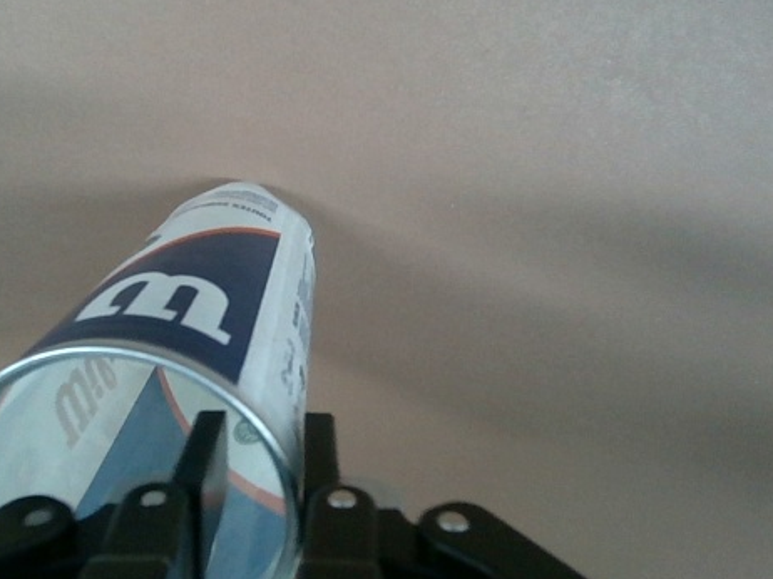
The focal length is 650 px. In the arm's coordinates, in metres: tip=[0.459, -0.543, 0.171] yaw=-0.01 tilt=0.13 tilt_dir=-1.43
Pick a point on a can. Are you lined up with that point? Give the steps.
Can: at (196, 325)
Going straight down, the gripper lands at: (264, 464)
Gap right in the picture ≈ -0.013 m
Gap up in the picture ≈ 0.042 m
Picture right, in the arm's axes = (cos(yaw), sin(yaw)) = (cos(-0.01), sin(-0.01)) = (1.000, -0.010)
Picture up, in the arm's axes = (-sin(yaw), cos(yaw)) = (0.010, 1.000)
Move = gap right · picture right + gap up · picture up = -0.013 · (1.000, -0.010) + 0.042 · (0.010, 1.000) = (-0.013, 0.042) m
New position = tip + move = (0.459, -0.543) + (-0.013, 0.042) = (0.446, -0.501) m
Length of the move = √((-0.013)² + 0.042²) = 0.044 m
Lined up (within 0.02 m)? 0.044 ≥ 0.02, so no
